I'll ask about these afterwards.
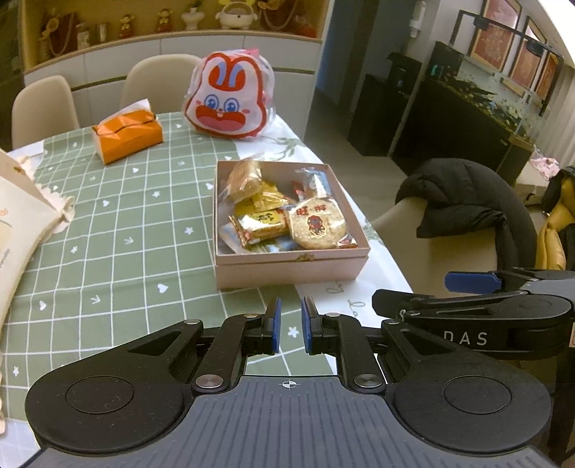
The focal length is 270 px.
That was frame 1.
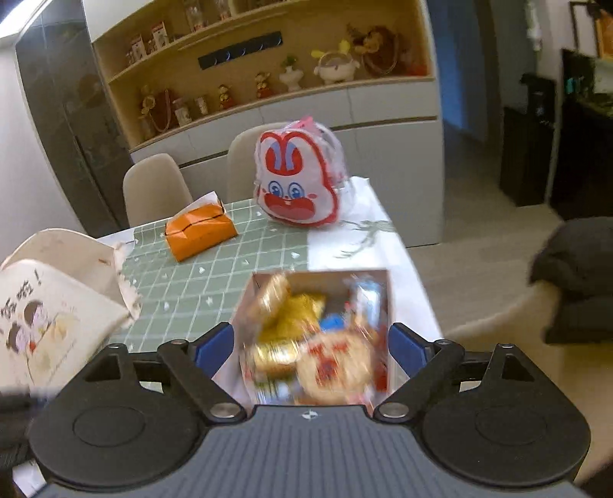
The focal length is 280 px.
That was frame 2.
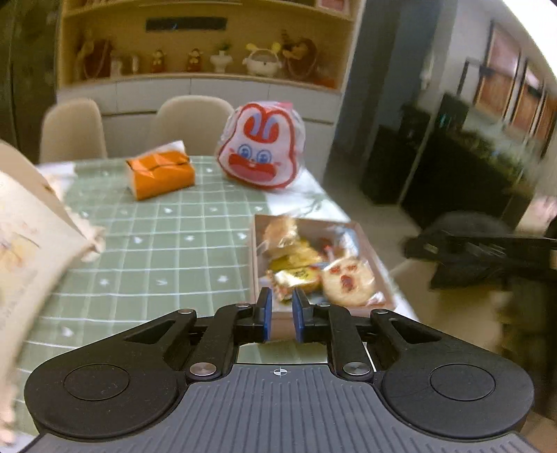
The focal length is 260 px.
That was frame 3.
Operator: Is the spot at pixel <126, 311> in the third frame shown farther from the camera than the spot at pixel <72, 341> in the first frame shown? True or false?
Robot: True
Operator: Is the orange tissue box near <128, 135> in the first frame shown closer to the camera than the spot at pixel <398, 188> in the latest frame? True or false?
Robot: True
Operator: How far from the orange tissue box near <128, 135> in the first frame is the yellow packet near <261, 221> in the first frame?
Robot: 0.387 metres
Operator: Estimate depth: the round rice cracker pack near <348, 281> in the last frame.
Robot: 0.364 metres
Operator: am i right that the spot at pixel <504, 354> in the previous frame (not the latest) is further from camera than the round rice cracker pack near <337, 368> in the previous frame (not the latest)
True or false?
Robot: False
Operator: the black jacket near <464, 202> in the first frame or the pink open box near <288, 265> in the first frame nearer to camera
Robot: The pink open box
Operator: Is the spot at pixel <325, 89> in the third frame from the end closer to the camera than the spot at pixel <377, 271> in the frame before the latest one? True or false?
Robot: False
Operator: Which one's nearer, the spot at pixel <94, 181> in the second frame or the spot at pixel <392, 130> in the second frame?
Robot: The spot at pixel <392, 130> in the second frame
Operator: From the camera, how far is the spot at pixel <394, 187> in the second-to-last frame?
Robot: 1.425 metres
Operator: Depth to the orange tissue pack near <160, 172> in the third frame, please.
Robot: 0.537 metres
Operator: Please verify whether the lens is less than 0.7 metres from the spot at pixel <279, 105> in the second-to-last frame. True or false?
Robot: False
